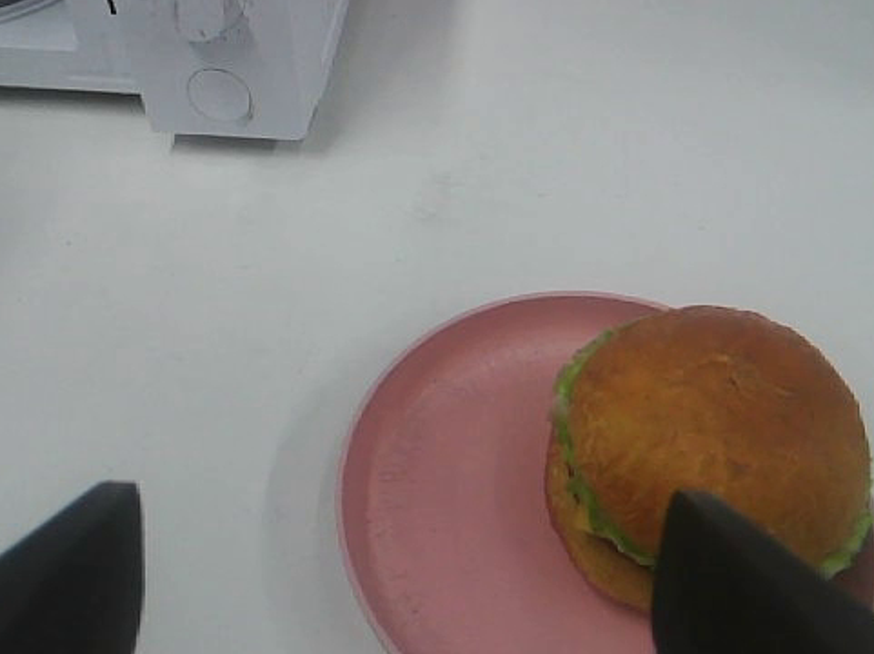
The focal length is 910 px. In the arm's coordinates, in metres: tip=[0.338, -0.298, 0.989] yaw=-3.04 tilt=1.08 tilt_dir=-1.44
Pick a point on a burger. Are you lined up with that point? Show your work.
Burger: at (709, 449)
Where the gripper would land if lowered straight down: below the image
Error right in the image ≈ 0.089 m
Error up in the image ≈ 0.094 m
Image right, in the arm's axes = (cos(yaw), sin(yaw)) = (cos(-3.04), sin(-3.04)) = (-0.995, -0.101)
Image up, in the arm's axes = (-sin(yaw), cos(yaw)) = (0.101, -0.995)
Move = error right · image right + error up · image up = 0.089 · (-0.995, -0.101) + 0.094 · (0.101, -0.995) = (-0.079, -0.103) m
New position = tip + move = (0.338, -0.298) + (-0.079, -0.103) = (0.259, -0.401) m
Distance to move = √((-0.079)² + (-0.103)²) = 0.130 m
Lined up (within 0.02 m)? 0.130 ≥ 0.02, so no
